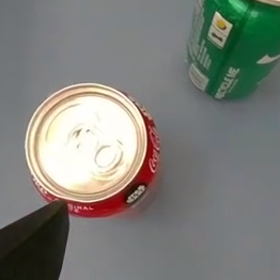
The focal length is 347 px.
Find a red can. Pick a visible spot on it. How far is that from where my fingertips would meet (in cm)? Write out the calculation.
Where the fingertips would meet: at (176, 216), depth ≈ 11.0 cm
Red can: at (90, 151), depth ≈ 15.0 cm
Ahead = object depth − fingertip depth = 15.0 − 11.0 = 4.0 cm
Right of the fingertips ≈ -3.3 cm
Down from the fingertips ≈ -2.1 cm
Distance = √(ahead² + right² + down²) = √(4.0² + (-3.3)² + (-2.1)²) = 5.6 cm
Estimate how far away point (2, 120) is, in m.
0.28
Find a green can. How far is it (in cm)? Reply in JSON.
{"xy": [253, 19], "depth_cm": 17.2}
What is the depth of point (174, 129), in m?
0.28
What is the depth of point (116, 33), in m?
0.29
